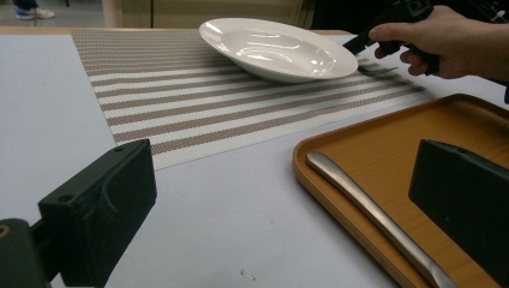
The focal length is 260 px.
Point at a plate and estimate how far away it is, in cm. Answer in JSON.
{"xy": [283, 53], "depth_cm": 40.3}
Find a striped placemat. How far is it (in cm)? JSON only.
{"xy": [179, 99], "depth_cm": 25.6}
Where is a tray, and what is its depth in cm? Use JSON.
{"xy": [371, 147], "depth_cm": 24.6}
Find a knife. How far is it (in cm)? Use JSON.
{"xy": [321, 162], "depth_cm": 20.2}
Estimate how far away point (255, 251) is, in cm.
14.6
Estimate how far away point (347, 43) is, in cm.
43.7
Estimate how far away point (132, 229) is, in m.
0.077
